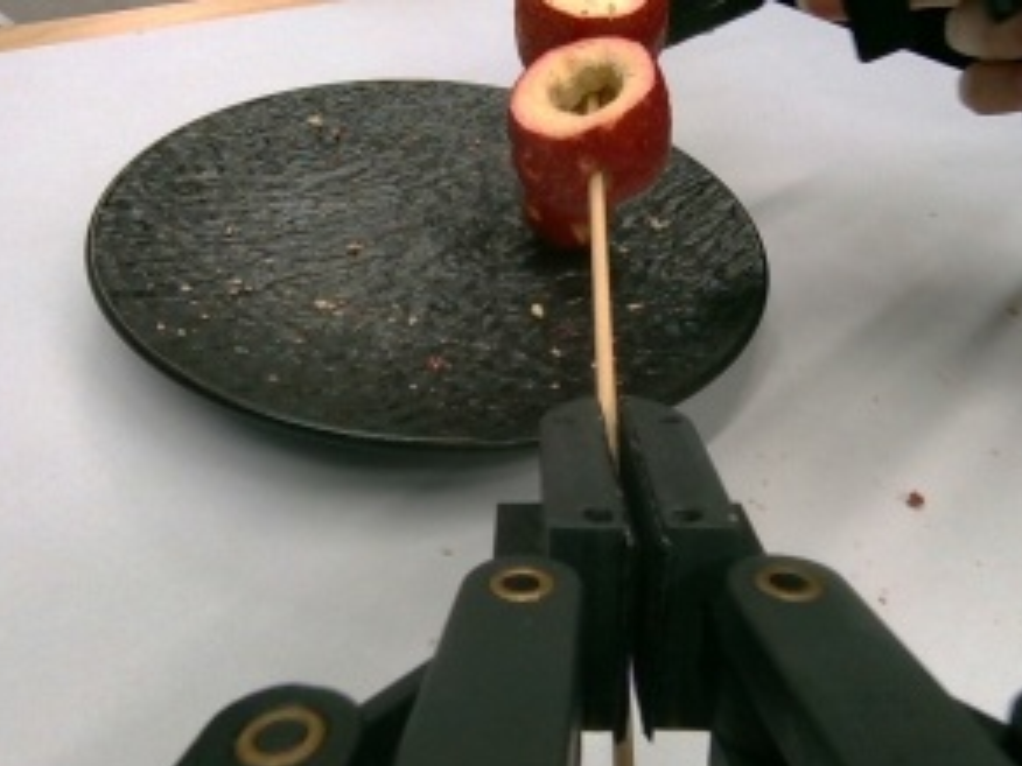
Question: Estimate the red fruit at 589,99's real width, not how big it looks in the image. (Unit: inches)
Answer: 1.5 in

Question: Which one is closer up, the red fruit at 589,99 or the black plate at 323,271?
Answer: the red fruit

